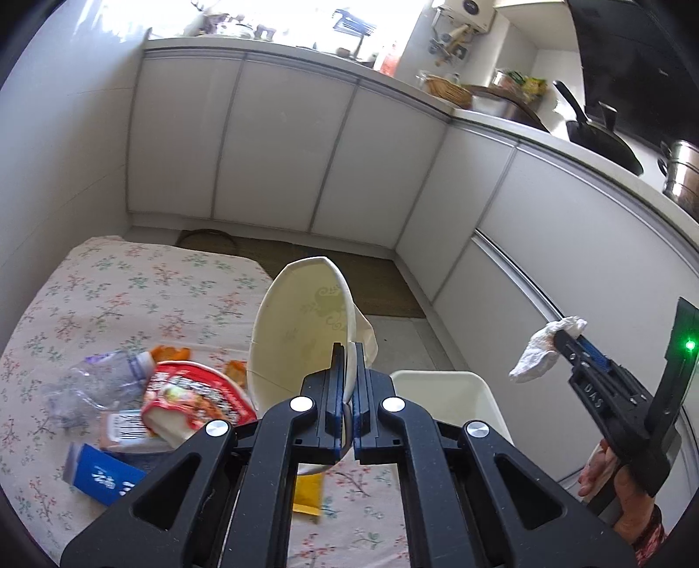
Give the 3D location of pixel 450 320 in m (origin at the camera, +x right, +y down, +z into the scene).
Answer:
(0.331, 0.112, 0.839)

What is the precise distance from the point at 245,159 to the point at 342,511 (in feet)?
3.239

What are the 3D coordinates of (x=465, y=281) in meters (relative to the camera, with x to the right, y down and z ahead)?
(0.364, -0.015, 0.789)

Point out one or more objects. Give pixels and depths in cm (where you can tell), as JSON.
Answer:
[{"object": "crushed paper cup", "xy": [302, 323], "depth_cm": 14.8}, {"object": "red instant-noodle wrapper", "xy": [192, 398], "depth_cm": 20.8}, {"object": "blue carton", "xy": [103, 474]}, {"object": "crushed clear plastic bottle", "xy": [96, 380]}, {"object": "yellow packet", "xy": [308, 494], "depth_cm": 22.2}]

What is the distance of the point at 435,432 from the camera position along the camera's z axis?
6.5 centimetres

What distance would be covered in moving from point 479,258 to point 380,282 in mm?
465

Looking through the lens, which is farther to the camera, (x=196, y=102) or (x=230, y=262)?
(x=196, y=102)

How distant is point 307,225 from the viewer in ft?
3.474

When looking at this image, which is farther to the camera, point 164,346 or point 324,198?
point 324,198

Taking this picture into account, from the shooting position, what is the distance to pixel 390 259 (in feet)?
4.173

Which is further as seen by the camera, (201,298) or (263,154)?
(263,154)

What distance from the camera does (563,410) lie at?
0.410 meters

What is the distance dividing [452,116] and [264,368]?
108.4 cm

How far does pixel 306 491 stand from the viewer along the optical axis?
223 mm

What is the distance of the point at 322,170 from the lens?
0.921 metres

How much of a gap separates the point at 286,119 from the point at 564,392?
1114mm

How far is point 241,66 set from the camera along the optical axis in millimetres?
604

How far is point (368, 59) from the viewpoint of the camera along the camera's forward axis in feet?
3.319
